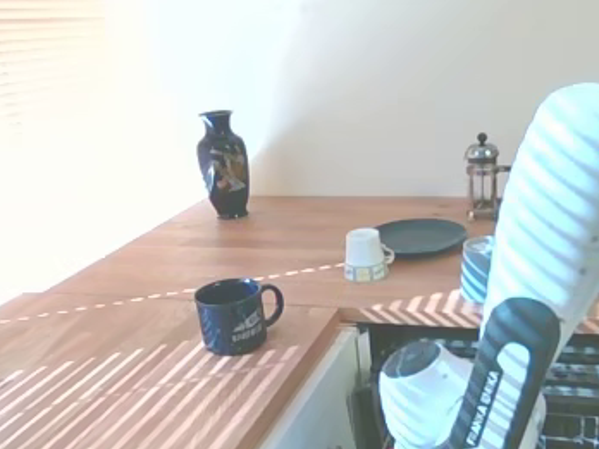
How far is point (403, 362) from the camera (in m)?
0.742
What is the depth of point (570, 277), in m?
0.587
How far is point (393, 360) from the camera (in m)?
0.754
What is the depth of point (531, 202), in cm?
59.9
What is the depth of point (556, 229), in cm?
58.5
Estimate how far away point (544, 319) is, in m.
0.586
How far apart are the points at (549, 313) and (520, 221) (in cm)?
8.9
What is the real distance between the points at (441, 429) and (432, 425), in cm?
1.3
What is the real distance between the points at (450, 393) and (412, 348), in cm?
6.6
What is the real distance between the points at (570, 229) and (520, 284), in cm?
6.4
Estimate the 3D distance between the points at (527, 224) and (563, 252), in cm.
4.1
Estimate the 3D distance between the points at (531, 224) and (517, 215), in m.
0.021
